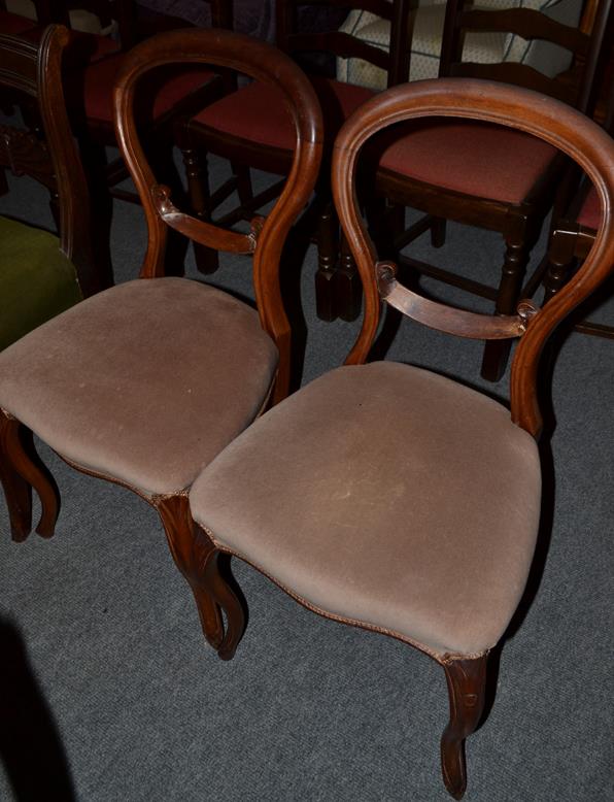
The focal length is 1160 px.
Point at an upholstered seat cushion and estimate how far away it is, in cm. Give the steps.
Location: (384, 504)
Endpoints: (217, 458), (533, 544)
Size in the image = √((533 − 217)² + (544 − 458)²) = 327 px
True size ≈ 44.4 cm
Depth = focal length × true size ÷ size in the image = 1160 × 44.4 ÷ 327 = 157.5 cm
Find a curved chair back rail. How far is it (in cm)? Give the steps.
Location: (299, 169)
Endpoints: (194, 30), (280, 339)
Size in the image = √((280 − 194)² + (339 − 30)²) = 321 px
True size ≈ 48.2 cm
Depth = focal length × true size ÷ size in the image = 1160 × 48.2 ÷ 321 = 174.2 cm
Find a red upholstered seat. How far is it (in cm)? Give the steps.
Location: (467, 160)
Endpoints: (384, 152), (545, 166)
Size in the image = √((545 − 384)² + (166 − 152)²) = 162 px
True size ≈ 29.5 cm
Depth = focal length × true size ÷ size in the image = 1160 × 29.5 ÷ 162 = 211.2 cm
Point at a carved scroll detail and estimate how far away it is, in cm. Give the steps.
Location: (445, 311)
Endpoints: (377, 287), (521, 334)
Size in the image = √((521 − 377)² + (334 − 287)²) = 151 px
True size ≈ 22.1 cm
Depth = focal length × true size ÷ size in the image = 1160 × 22.1 ÷ 151 = 169.8 cm
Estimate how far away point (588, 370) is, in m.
2.33
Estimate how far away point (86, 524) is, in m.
2.06
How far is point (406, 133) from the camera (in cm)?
218.5
